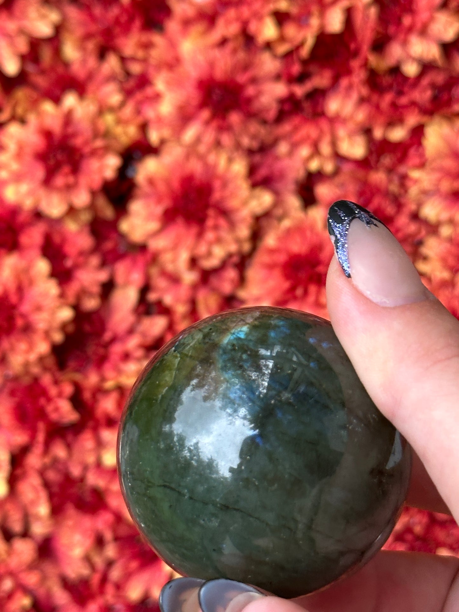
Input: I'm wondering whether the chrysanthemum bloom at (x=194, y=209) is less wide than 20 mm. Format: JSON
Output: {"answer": false}
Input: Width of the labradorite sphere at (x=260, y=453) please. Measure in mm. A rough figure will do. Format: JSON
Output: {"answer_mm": 52}
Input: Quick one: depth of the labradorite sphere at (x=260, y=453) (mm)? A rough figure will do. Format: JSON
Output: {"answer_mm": 171}
